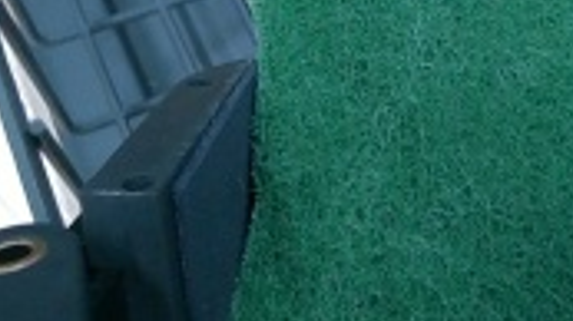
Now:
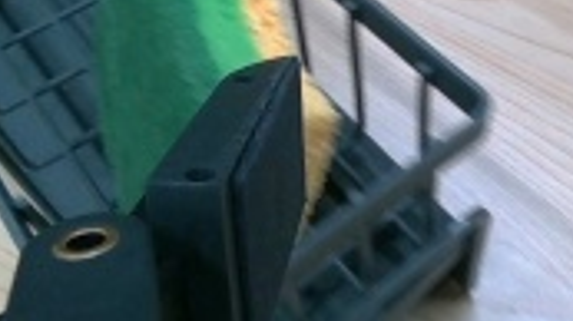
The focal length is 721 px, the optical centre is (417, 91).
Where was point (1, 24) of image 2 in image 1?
out of view
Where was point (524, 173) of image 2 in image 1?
out of view
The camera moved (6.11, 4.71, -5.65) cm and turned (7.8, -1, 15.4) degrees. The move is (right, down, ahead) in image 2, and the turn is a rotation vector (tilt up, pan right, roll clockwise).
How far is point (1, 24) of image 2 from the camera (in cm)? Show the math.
Same point in image 1: out of view, so can't triangulate
Estimated depth ≈ 28.5 cm
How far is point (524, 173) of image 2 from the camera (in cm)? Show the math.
Same point in image 1: out of view, so can't triangulate
Estimated depth ≈ 26.2 cm
